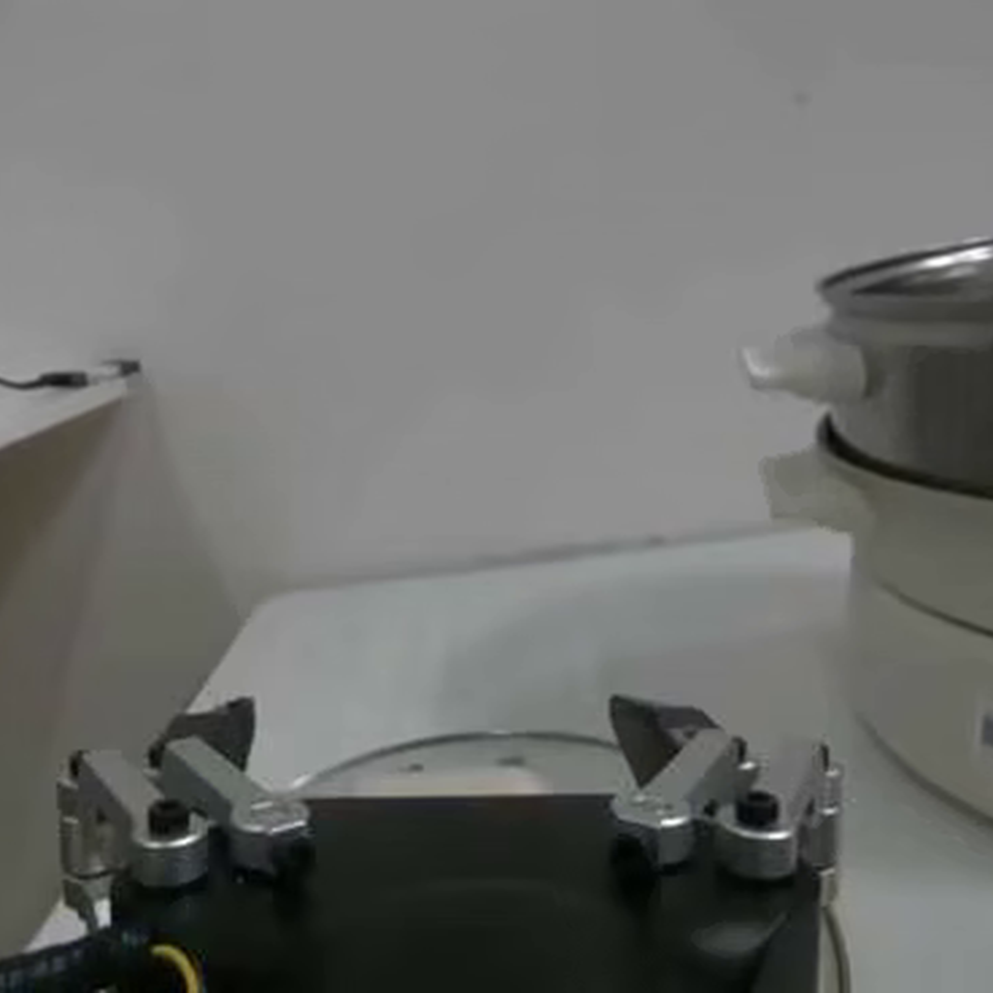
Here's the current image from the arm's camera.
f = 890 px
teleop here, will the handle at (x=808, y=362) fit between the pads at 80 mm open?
Yes
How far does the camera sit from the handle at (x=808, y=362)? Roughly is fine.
376 mm
